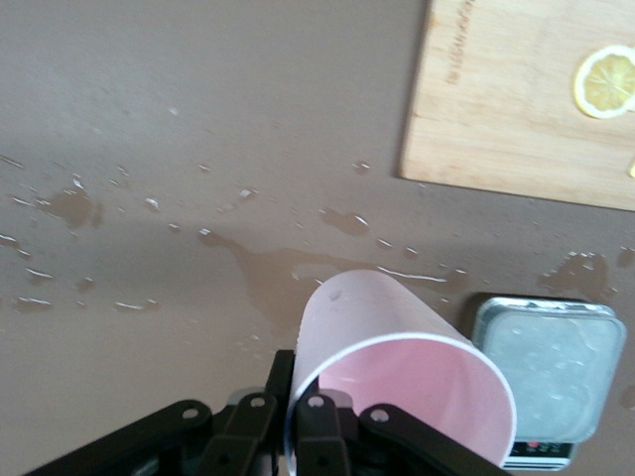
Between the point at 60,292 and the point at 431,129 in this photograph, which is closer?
the point at 431,129

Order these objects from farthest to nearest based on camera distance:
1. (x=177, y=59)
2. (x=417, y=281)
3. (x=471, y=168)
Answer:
(x=417, y=281) > (x=471, y=168) > (x=177, y=59)

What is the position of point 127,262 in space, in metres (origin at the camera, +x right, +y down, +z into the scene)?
(-0.182, 0.019, 0.362)

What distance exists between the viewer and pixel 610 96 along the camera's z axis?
338mm

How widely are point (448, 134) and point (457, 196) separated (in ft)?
0.20

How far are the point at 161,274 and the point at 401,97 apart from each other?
27.6 cm

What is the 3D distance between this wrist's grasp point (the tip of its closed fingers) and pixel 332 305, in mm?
38

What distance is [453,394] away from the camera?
0.16 m

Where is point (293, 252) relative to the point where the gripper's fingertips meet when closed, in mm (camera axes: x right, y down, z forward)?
(-16, -53, 206)

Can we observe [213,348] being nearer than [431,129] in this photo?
No

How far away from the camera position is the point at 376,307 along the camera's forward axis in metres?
0.15

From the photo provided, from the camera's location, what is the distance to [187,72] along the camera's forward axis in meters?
0.33

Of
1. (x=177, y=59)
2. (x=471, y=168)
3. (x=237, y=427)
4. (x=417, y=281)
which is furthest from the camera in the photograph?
(x=417, y=281)

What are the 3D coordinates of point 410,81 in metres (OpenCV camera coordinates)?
(0.079, -0.142, 0.339)

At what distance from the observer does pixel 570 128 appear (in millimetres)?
344

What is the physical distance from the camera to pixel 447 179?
1.147 feet

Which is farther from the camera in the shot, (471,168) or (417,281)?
(417,281)

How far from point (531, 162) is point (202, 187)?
0.987ft

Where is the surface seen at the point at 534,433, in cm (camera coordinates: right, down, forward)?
(22.3, 20.0, 39.7)

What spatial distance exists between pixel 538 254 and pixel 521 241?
0.02 m

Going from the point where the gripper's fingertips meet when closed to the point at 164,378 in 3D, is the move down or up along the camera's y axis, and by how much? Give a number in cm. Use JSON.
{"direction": "down", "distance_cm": 7.8}

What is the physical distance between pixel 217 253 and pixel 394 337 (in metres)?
0.28

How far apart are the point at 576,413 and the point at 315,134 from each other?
0.39 metres

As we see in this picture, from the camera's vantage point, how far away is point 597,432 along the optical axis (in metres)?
0.45

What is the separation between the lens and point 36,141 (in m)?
0.33

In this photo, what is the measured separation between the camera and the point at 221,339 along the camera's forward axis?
15.28 inches

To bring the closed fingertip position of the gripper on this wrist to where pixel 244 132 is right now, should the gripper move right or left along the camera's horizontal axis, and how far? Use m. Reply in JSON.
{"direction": "left", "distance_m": 0.057}
